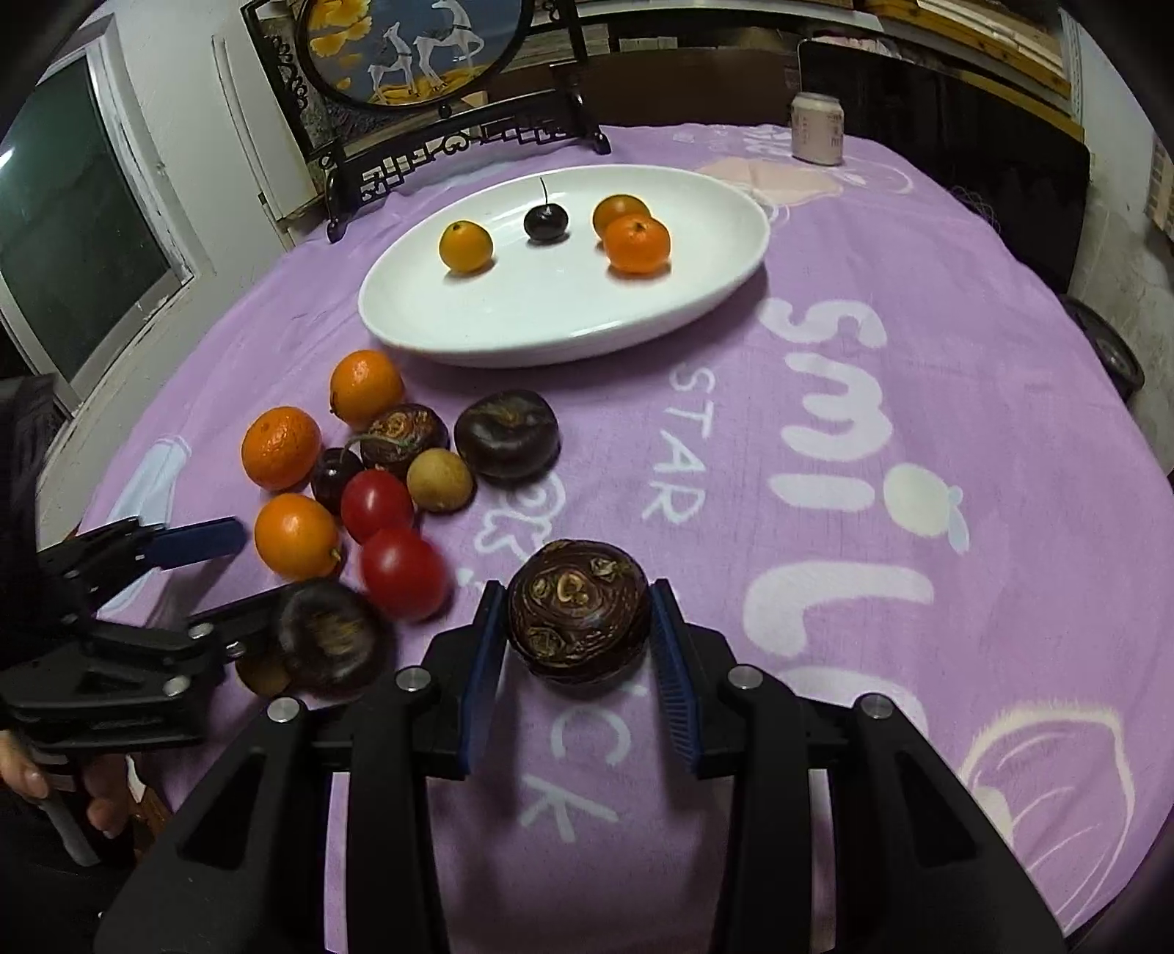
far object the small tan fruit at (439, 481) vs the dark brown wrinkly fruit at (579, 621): The small tan fruit.
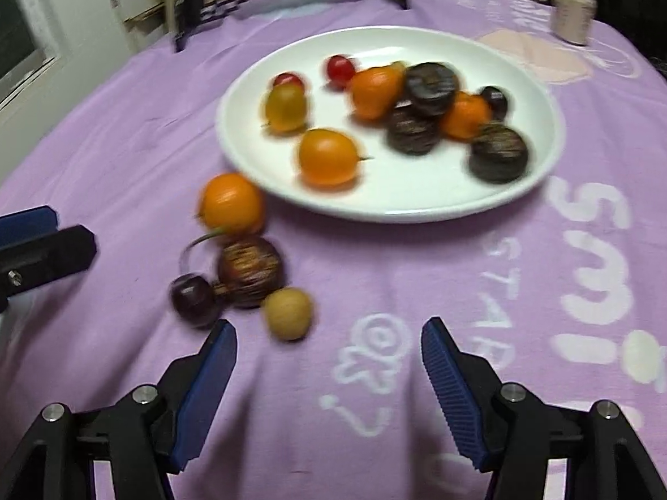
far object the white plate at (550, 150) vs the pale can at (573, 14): The pale can.
